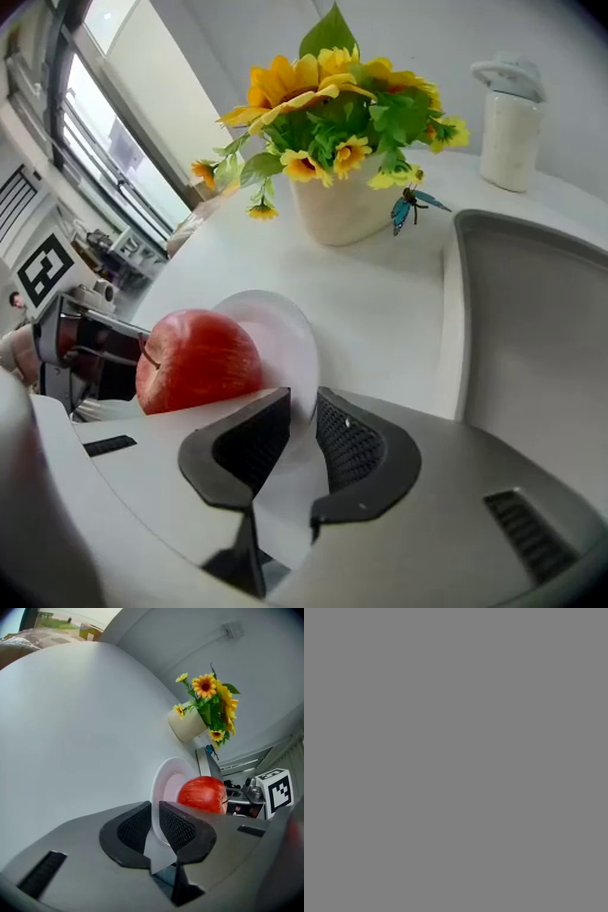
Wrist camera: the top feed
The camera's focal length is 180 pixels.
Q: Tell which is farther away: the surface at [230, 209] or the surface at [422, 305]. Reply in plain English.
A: Farther: the surface at [230, 209]
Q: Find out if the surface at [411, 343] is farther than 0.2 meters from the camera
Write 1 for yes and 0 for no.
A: 0
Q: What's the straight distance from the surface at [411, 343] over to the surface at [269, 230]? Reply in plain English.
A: Approximately 0.239 meters.
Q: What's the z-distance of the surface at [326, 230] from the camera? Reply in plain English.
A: That's 0.173 meters.
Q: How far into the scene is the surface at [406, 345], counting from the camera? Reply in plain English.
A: 0.117 meters.
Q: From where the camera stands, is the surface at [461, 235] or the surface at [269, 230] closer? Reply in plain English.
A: The surface at [461, 235] is closest.
